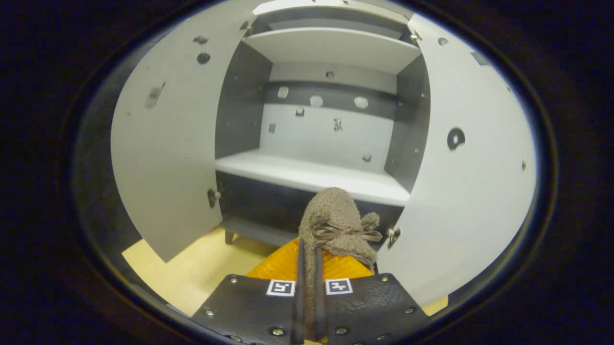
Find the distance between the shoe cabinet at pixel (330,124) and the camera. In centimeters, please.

53.0 cm

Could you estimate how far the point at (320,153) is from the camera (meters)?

0.573 m

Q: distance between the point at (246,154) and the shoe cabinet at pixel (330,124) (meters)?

0.322 m

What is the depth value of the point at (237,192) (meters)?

0.487 m

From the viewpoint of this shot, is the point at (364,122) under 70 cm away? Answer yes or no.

yes

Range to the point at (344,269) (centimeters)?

8.7 cm

